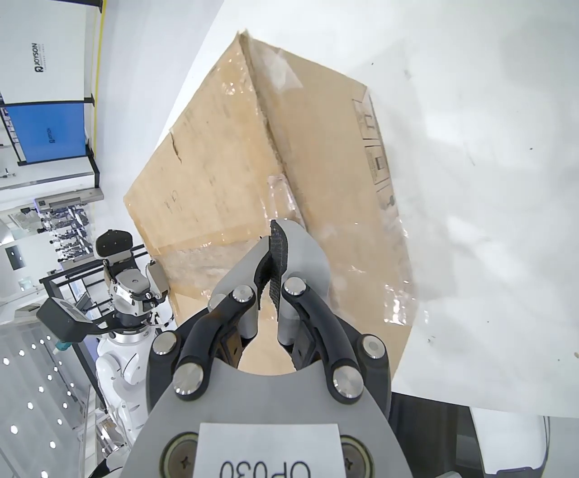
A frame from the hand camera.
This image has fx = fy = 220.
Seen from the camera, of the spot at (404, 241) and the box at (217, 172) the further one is the spot at (404, 241).
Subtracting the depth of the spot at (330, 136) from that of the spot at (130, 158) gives two hundred forty centimetres.
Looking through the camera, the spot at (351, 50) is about twenty centimetres away.
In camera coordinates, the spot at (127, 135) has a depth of two hundred thirty-nine centimetres.
